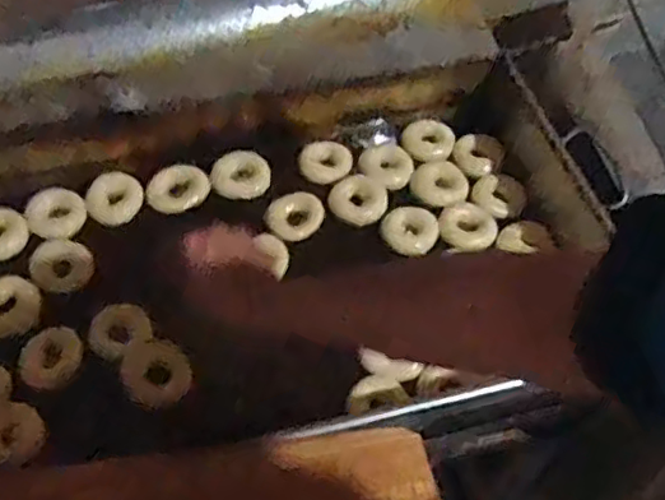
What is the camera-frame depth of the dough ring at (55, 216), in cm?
95.9
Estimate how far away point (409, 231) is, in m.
0.969
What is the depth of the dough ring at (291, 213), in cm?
99.0
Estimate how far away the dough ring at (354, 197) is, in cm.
100.6
